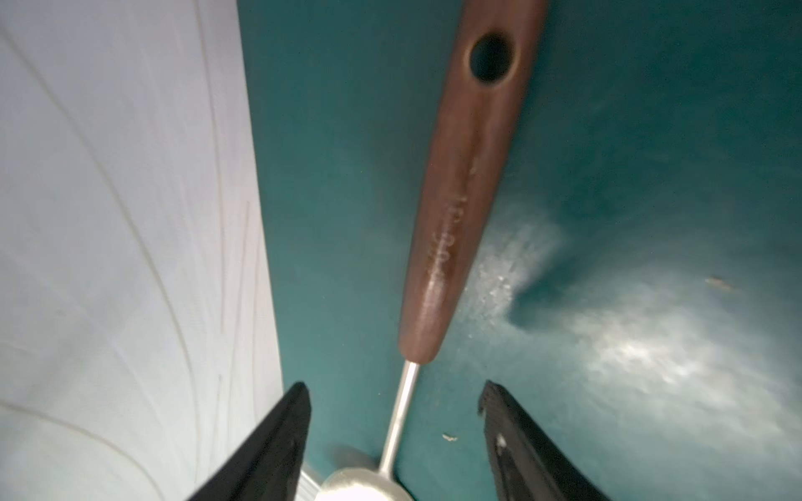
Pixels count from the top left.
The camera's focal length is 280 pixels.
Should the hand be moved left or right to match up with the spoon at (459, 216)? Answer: right
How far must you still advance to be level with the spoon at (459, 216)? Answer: ~1 centimetre
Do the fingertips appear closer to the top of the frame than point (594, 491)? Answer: yes
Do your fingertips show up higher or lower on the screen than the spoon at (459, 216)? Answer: lower
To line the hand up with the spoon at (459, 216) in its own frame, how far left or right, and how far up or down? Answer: 0.7 inches right; 2.3 inches up
